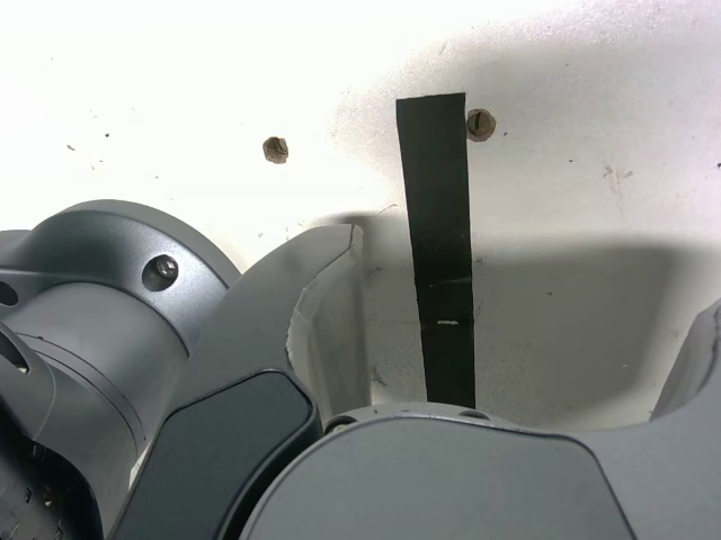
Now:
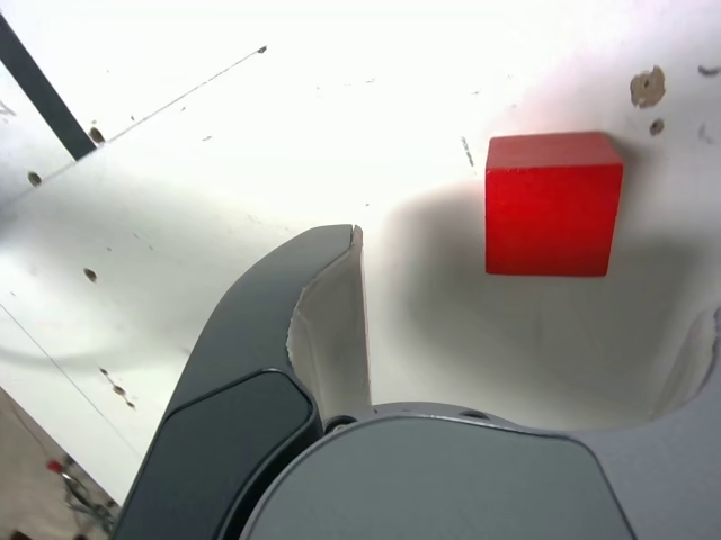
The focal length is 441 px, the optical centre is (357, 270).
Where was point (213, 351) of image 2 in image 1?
on the gripper
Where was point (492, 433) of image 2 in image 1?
on the gripper
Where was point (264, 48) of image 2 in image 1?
out of view
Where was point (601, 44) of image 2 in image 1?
out of view
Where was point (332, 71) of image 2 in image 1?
out of view
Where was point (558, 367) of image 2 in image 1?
out of view
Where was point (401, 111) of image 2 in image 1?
out of view
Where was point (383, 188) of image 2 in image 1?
out of view
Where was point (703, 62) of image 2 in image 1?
out of view
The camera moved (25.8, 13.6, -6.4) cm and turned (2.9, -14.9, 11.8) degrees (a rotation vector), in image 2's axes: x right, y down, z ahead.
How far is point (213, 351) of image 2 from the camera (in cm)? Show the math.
Same point in image 1: it moves with the camera, so can't triangulate
Estimated depth ≈ 8.1 cm
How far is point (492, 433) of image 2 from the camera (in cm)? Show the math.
Same point in image 1: it moves with the camera, so can't triangulate
Estimated depth ≈ 5.8 cm
